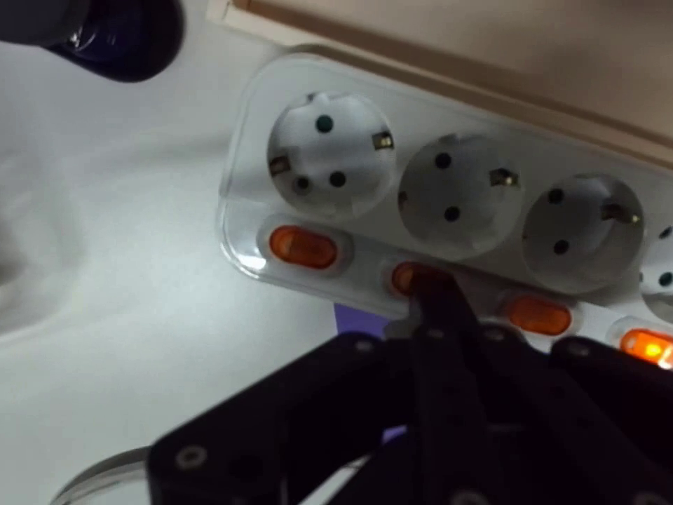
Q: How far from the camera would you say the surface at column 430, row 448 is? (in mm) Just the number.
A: 79
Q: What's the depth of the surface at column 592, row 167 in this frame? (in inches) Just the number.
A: 6.2
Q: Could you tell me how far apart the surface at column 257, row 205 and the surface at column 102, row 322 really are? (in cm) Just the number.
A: 10.1
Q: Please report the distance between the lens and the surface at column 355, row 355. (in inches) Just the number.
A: 4.6
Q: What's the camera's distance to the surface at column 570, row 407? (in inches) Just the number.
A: 3.6
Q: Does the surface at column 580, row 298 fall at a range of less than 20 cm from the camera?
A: Yes
